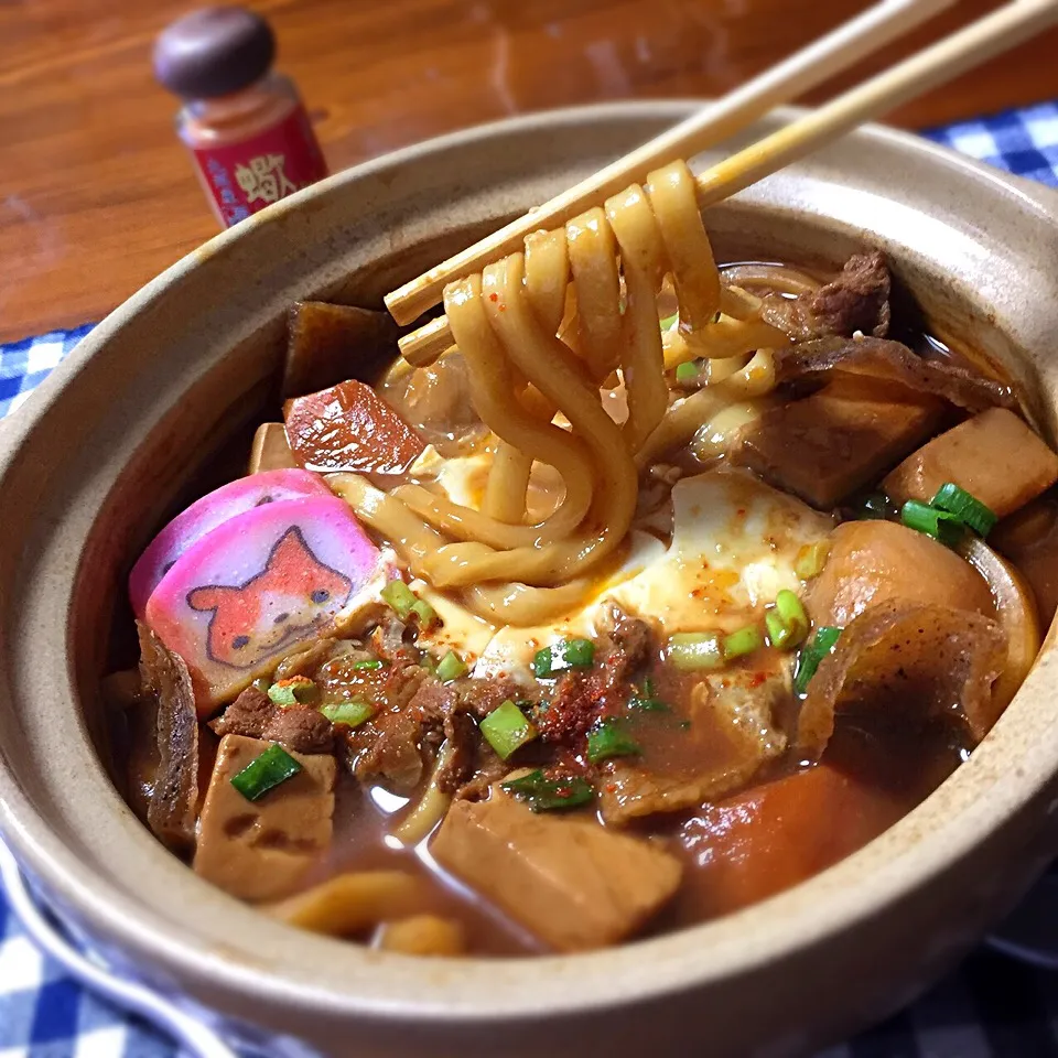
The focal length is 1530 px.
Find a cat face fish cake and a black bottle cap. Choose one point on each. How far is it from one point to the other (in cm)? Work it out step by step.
Cat face fish cake: pixel (263, 592), depth ≈ 32.4 cm
Black bottle cap: pixel (214, 52), depth ≈ 38.5 cm
Difference across the image ≈ 13.5 cm
Depth difference = 38.5 - 32.4 = 6.1 cm
Straight-line distance = √(difference across the image² + depth difference²) = √(13.5² + 6.1²) = 14.8 cm
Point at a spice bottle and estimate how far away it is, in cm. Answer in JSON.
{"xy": [236, 110], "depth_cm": 40.5}
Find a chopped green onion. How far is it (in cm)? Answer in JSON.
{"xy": [550, 791], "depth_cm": 29.0}
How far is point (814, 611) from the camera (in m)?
0.308
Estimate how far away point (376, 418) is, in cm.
36.0
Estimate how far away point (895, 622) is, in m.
0.282
